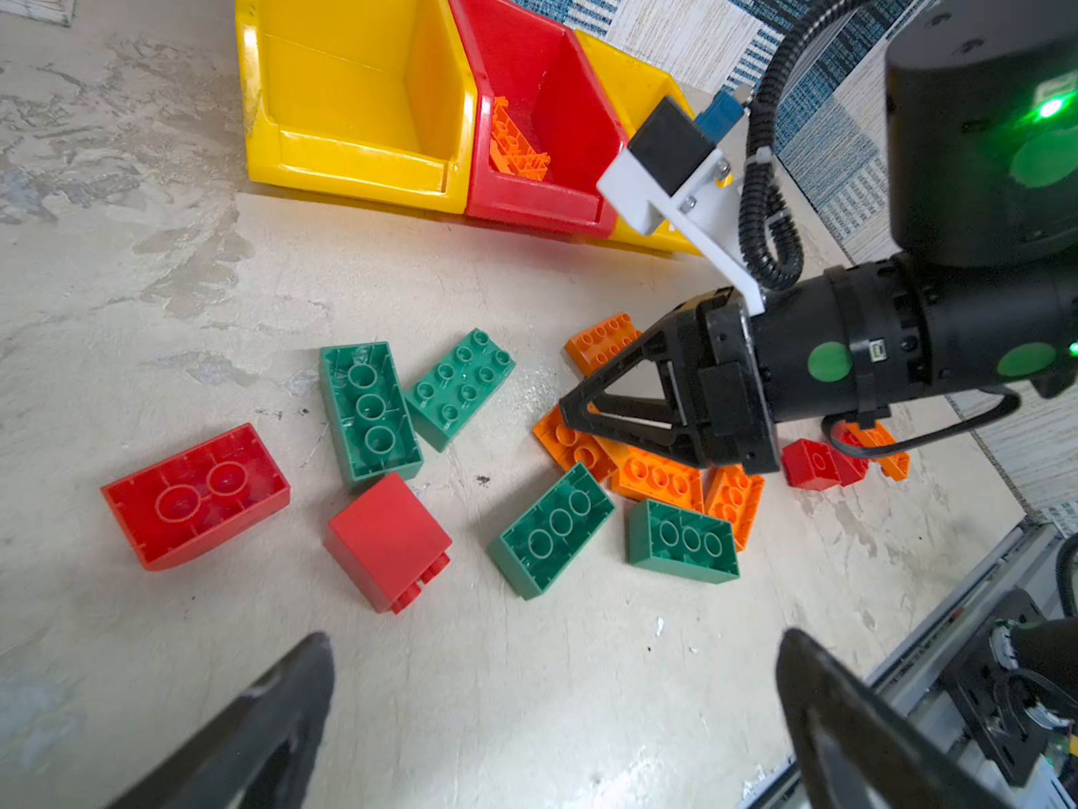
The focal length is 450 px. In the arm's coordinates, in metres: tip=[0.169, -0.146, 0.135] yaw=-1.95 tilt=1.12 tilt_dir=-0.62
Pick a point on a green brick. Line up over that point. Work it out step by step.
Green brick: at (546, 537)
Spot straight below the gripper: (412, 689)
Offset right in the picture ≈ 0.049 m
Offset up in the picture ≈ 0.060 m
Picture right, in the arm's axes = (cos(yaw), sin(yaw)) = (cos(-1.95), sin(-1.95)) = (-0.370, -0.929)
Picture up, in the arm's axes = (-sin(yaw), cos(yaw)) = (0.929, -0.370)
Move = offset right × picture right + offset up × picture up = 0.049 × (-0.370, -0.929) + 0.060 × (0.929, -0.370) = (0.038, -0.068) m
Goal = tip + move = (0.169, -0.146) + (0.038, -0.068) = (0.207, -0.214) m
Length of the move = √(0.038² + (-0.068)²) = 0.078 m
Lined up before moving (within 0.02 m)? 0.078 ≥ 0.02, so no
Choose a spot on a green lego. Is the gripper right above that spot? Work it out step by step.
Green lego: at (680, 543)
Spot straight below the gripper: (412, 689)
Offset right in the picture ≈ 0.135 m
Offset up in the picture ≈ 0.068 m
Picture right, in the arm's axes = (cos(yaw), sin(yaw)) = (cos(-1.95), sin(-1.95)) = (-0.370, -0.929)
Picture up, in the arm's axes = (-sin(yaw), cos(yaw)) = (0.929, -0.370)
Move = offset right × picture right + offset up × picture up = 0.135 × (-0.370, -0.929) + 0.068 × (0.929, -0.370) = (0.013, -0.151) m
Goal = tip + move = (0.169, -0.146) + (0.013, -0.151) = (0.182, -0.297) m
Length of the move = √(0.013² + (-0.151)²) = 0.152 m
Lined up (within 0.02 m)? 0.152 ≥ 0.02, so no
